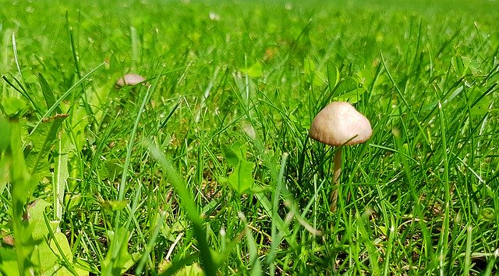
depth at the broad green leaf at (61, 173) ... 10.8 in.
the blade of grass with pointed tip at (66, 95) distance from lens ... 11.0 in.
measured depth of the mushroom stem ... 10.9 in.
